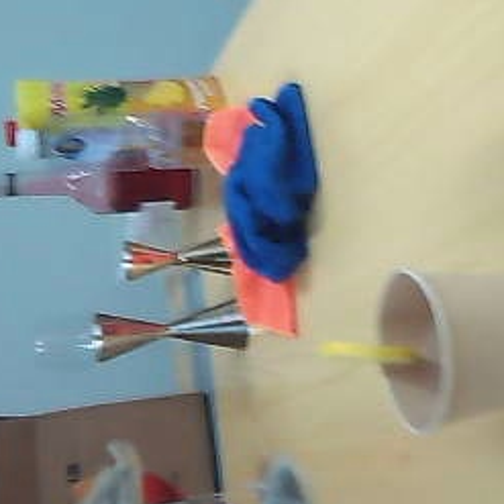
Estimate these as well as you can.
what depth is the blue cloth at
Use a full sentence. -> The blue cloth has a depth from the camera of 0.788 m.
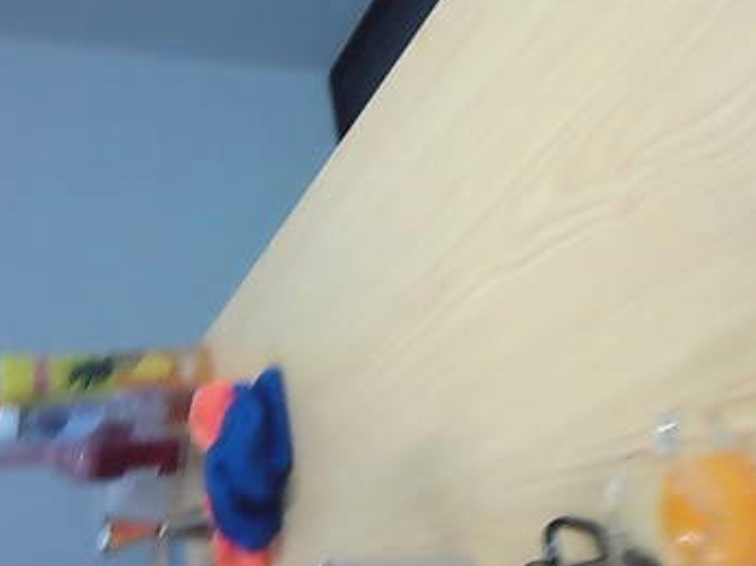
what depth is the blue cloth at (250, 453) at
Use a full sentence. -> The blue cloth at (250, 453) has a depth from the camera of 0.949 m.
